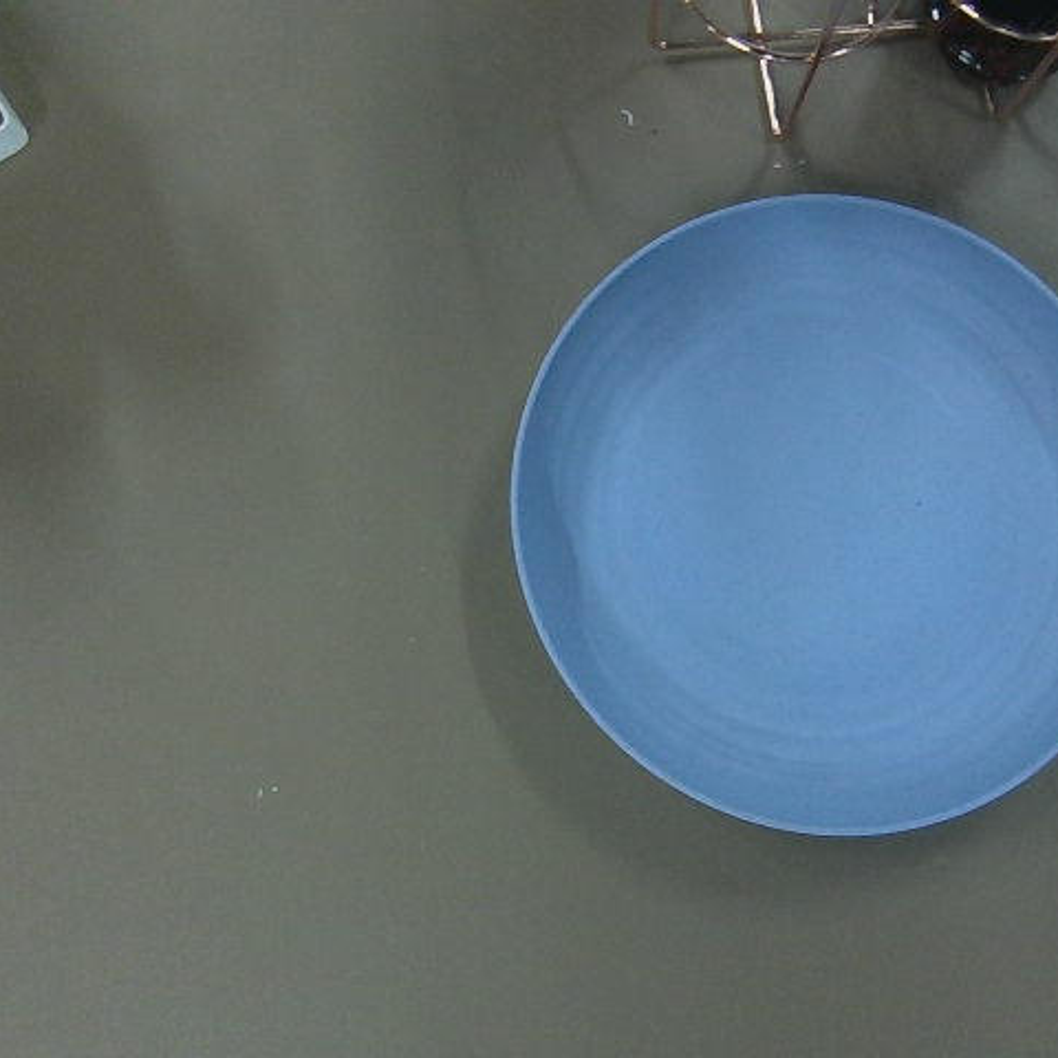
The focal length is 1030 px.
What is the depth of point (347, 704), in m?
0.362
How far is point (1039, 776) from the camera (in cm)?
37.3
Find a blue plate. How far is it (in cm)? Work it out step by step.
Position in the image: (832, 494)
Edges: (832, 197), (832, 834)
Size in the image = 834 - 197 = 637 px
Physical size ≈ 22.6 cm
Distance = focal length * physical size / size in the image = 1030 * 22.6 / 637 = 36.5 cm
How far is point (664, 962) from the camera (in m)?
0.357
